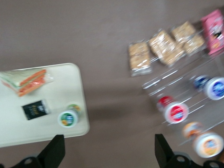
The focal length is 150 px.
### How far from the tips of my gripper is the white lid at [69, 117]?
36 cm.

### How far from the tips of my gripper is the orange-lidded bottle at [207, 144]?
30 cm.

